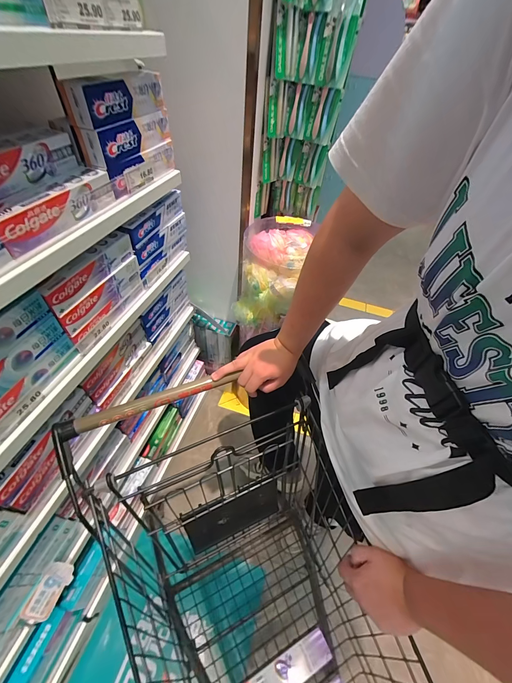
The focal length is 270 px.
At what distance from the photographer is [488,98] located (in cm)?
17.3

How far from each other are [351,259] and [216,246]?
85.0cm

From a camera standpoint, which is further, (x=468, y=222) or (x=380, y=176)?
(x=380, y=176)

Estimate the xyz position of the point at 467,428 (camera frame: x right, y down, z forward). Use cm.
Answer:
(19.2, 7.9, 24.7)

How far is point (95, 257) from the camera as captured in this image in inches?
20.99

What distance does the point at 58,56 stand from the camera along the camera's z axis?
35.7cm

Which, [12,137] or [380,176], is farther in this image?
[12,137]

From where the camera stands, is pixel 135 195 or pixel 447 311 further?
pixel 135 195

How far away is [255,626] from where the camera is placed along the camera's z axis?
0.644 m

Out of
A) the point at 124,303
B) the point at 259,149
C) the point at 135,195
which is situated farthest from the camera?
the point at 259,149

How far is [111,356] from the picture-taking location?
0.674 metres

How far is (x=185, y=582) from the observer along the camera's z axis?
0.707m

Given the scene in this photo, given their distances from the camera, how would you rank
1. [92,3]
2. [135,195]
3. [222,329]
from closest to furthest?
[92,3] → [135,195] → [222,329]

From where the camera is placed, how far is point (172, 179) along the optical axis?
0.664 m

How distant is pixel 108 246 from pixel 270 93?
22.30 inches

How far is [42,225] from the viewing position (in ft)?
1.353

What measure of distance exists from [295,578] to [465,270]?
2.762 ft

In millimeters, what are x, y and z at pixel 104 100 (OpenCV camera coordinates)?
(-253, -403, 454)

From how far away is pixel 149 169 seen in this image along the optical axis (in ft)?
1.935

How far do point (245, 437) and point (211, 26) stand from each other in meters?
1.371

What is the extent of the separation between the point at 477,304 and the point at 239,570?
0.835 meters

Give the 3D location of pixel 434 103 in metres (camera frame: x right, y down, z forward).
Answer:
(0.131, -0.174, 0.199)

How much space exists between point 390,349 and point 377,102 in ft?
0.819
